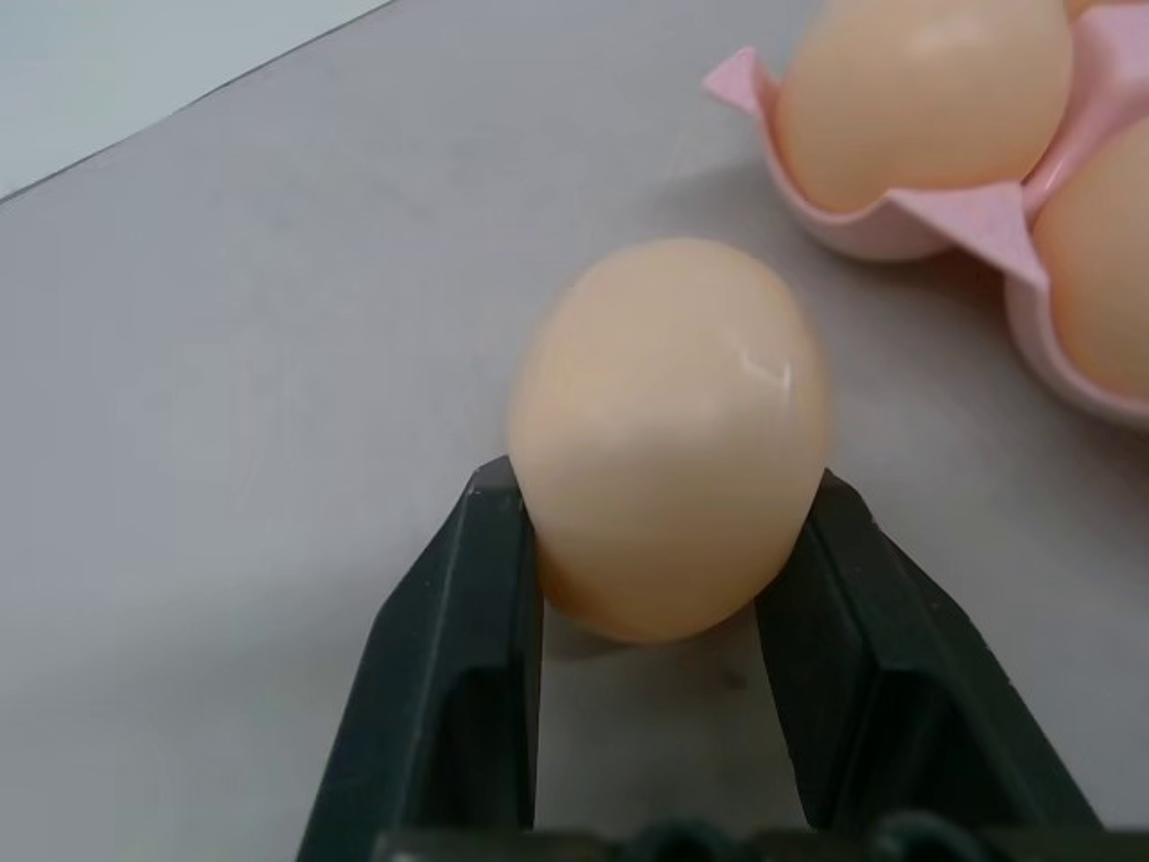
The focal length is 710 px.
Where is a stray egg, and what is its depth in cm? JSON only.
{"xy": [668, 426], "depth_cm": 6.8}
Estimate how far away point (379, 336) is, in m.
0.12
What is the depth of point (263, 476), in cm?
11.0
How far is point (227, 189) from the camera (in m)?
0.14
